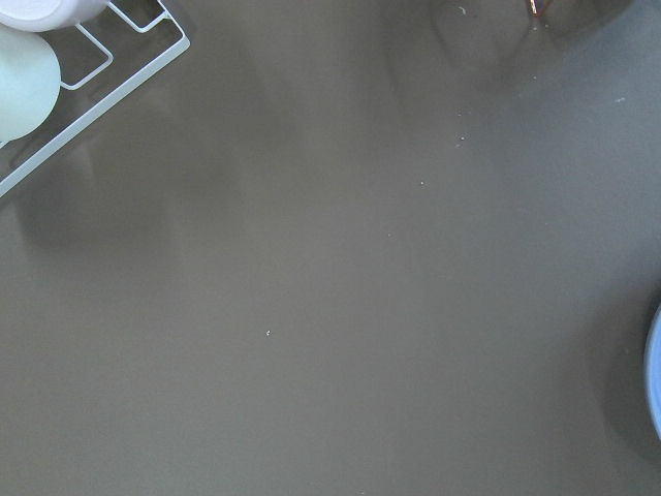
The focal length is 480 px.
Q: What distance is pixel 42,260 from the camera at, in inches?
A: 15.3 inches, roughly.
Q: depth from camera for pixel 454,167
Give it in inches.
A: The camera is 15.3 inches from pixel 454,167.
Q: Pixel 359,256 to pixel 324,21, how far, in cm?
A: That's roughly 19.6 centimeters.
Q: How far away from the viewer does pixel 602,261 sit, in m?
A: Close to 0.383 meters.
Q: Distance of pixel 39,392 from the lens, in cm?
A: Estimated at 38.3 centimeters.
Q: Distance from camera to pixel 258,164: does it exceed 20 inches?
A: nope
